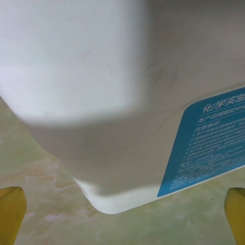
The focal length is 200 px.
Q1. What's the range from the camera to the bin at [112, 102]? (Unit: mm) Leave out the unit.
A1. 61

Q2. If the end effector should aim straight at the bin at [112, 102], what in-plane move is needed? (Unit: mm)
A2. left 4 and up 48

